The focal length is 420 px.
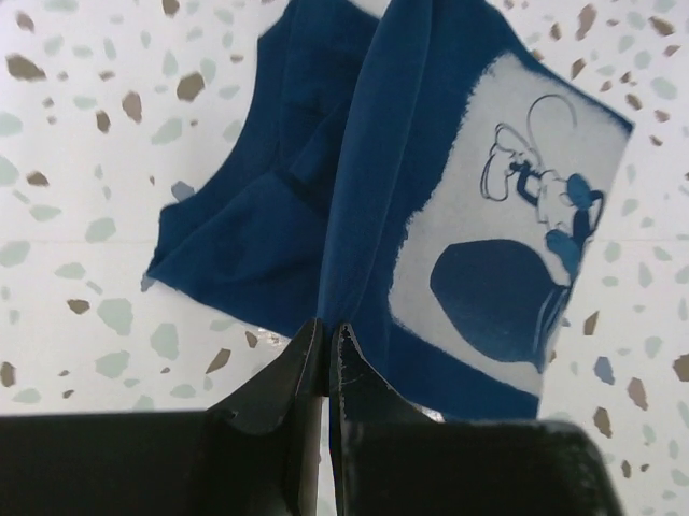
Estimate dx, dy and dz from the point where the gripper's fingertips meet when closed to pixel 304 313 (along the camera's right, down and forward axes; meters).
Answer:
(-0.020, 0.007, 0.103)

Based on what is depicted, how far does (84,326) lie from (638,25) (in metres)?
0.433

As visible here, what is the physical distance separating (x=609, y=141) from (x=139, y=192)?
1.042ft

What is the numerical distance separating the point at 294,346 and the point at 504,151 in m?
0.222

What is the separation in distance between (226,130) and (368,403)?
0.235 metres

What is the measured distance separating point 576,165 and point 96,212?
314 mm

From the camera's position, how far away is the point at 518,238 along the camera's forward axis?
0.894ft

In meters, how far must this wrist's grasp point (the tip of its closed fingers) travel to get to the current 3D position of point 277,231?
0.118

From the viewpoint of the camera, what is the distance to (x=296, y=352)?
11.0 centimetres

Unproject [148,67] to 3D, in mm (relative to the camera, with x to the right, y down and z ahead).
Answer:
(-132, -126, 269)

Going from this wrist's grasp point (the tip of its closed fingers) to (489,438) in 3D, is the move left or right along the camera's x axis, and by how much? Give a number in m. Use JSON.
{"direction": "right", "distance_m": 0.019}

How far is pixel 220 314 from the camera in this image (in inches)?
9.91

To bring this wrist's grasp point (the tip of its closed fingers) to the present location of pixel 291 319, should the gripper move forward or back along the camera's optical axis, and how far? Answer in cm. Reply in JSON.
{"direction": "forward", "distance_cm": 10.3}

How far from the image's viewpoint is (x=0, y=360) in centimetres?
23.6

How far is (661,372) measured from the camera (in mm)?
273

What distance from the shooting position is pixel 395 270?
26.0cm

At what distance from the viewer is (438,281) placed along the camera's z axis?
10.39 inches

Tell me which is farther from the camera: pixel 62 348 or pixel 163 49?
pixel 163 49

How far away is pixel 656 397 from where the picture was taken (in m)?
0.270

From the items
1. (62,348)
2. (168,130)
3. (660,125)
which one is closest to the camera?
(62,348)

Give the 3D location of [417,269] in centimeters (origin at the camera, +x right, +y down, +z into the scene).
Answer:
(4.1, 0.5, 26.3)

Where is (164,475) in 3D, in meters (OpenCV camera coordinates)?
(-0.014, 0.016, 0.030)

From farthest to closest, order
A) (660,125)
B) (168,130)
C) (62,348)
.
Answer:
(660,125), (168,130), (62,348)

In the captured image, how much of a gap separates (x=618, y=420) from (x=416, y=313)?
14.9 centimetres

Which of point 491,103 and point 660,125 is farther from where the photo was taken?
point 660,125

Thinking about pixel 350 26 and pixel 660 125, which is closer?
pixel 350 26

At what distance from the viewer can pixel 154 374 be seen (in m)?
0.243
